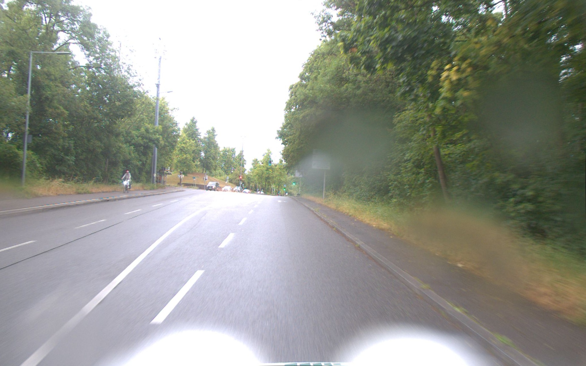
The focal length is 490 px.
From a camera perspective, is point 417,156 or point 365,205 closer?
point 417,156

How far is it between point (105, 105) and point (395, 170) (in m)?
26.4

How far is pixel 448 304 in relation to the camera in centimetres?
592

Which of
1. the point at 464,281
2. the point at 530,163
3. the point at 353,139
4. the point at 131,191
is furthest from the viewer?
the point at 131,191

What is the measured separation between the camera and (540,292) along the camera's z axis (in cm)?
640

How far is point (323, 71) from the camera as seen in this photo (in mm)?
29242

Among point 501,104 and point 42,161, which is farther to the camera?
point 42,161

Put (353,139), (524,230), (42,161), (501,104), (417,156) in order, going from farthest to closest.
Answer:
(42,161) > (353,139) > (417,156) > (501,104) > (524,230)

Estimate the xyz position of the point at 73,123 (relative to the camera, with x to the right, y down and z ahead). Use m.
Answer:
(-19.06, -4.59, 41.83)

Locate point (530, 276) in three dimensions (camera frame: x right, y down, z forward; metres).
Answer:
(3.24, 1.28, 6.85)

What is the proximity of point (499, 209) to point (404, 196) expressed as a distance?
9187 mm

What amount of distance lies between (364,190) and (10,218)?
15.3 meters

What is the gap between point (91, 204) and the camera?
2527cm

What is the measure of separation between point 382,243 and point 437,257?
2233 mm

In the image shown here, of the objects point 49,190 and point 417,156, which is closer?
point 417,156

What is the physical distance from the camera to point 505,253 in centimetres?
813

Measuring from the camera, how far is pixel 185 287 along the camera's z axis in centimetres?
694

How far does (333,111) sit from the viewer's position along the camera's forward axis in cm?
2979

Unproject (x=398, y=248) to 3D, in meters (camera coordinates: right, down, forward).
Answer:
(2.20, 1.42, 10.76)

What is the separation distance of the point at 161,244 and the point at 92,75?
33233 mm

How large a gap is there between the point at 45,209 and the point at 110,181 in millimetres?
27823

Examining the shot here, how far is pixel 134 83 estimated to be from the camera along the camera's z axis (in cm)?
4850

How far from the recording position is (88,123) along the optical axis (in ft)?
152
